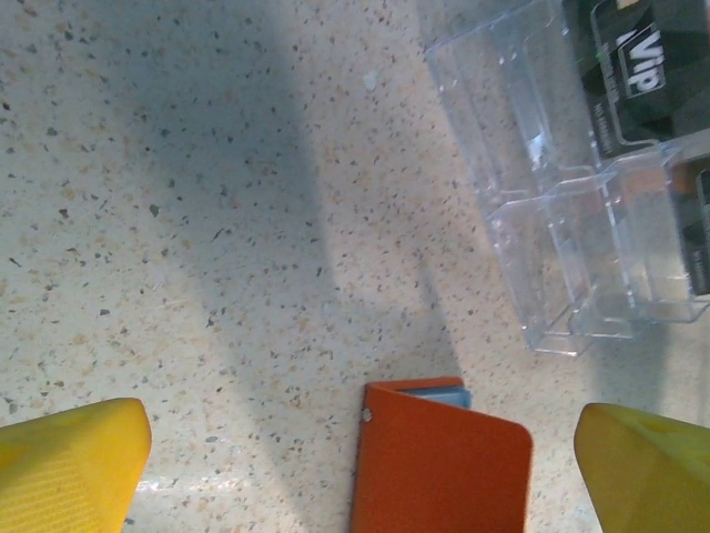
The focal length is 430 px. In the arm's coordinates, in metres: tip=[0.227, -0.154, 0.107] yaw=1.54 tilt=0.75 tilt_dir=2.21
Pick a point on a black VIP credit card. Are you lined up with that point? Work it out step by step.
Black VIP credit card: at (641, 50)
Going straight down, the gripper lands at: (219, 343)
Gap right in the image ≈ 0.181 m
Gap up in the image ≈ 0.135 m
Image right, in the arm's axes = (cos(yaw), sin(yaw)) = (cos(1.54), sin(1.54)) = (0.031, 1.000)
Image up, in the arm's axes = (-sin(yaw), cos(yaw)) = (-1.000, 0.031)
Move = gap right · image right + gap up · image up = 0.181 · (0.031, 1.000) + 0.135 · (-1.000, 0.031) = (-0.129, 0.185) m
Goal = tip + move = (0.227, -0.154) + (-0.129, 0.185) = (0.098, 0.031) m
Distance to move = √((-0.129)² + 0.185²) = 0.226 m
Lined up (within 0.02 m)? 0.226 ≥ 0.02, so no
